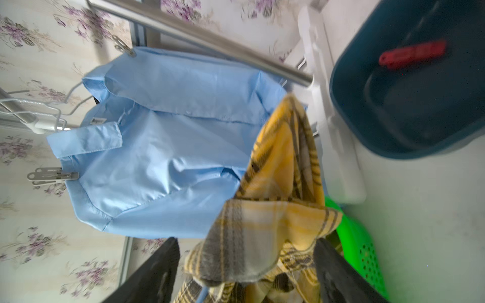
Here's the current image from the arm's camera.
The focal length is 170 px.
If the two vertical halves of the frame changed places, would the part of the green basket at (356, 240) be found to the right of the centre line? Return JSON. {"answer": "no"}
Should a stitched panorama frame go on the right or left edge to reveal more space on the translucent grey clothespin at (44, 176)'s side of the gripper? Return JSON. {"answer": "left"}
Suppose a calibration error shifted a marker from the red clothespin at (398, 58) to the translucent grey clothespin at (44, 176). In which direction is the shift, left or right? Return JSON. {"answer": "left"}
